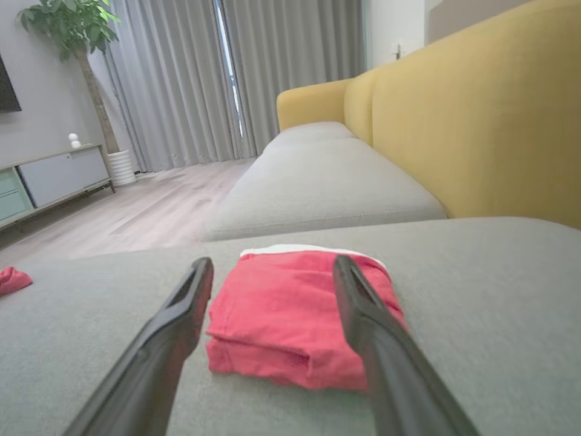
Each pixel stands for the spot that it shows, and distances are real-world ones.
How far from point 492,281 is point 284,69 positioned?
3.638 meters

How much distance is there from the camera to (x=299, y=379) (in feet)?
0.613

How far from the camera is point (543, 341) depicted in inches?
9.03

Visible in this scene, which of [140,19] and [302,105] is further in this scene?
[140,19]

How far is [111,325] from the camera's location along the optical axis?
29.4 centimetres

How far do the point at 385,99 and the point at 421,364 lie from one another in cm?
136.0

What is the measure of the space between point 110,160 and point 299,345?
11.381 ft

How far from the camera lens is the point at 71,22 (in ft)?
8.479

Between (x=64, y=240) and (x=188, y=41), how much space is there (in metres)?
2.710

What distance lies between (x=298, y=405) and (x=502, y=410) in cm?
13.0

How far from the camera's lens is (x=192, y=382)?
0.220 meters

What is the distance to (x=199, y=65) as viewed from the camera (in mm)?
3516

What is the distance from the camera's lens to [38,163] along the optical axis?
208.1 centimetres

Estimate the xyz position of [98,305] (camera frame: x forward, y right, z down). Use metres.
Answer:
(0.333, -0.230, 0.105)

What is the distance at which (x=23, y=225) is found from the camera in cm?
224.0

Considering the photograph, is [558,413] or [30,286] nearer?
[558,413]

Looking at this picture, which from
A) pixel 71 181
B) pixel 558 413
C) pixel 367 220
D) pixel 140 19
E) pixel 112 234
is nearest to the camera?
pixel 558 413

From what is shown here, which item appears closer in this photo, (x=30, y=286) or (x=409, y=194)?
(x=30, y=286)

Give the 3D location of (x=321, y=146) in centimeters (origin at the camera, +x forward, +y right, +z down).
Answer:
(137.8, 13.7, -32.0)

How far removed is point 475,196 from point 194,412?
0.617m

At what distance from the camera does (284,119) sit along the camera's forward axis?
2.834 m

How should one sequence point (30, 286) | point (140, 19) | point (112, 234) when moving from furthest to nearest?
point (140, 19), point (112, 234), point (30, 286)

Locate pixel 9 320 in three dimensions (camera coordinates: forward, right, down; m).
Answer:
(0.329, -0.350, 0.126)
